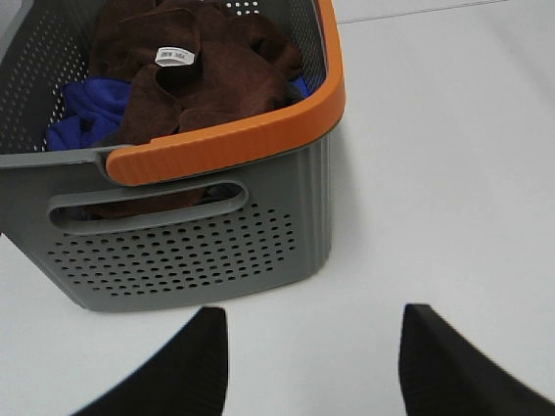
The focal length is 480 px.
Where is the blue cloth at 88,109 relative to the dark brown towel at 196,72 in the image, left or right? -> left
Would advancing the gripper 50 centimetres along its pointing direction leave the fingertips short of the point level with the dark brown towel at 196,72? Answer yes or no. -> no
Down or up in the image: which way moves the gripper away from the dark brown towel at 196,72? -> down
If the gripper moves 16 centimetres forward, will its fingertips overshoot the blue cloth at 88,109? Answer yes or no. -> no
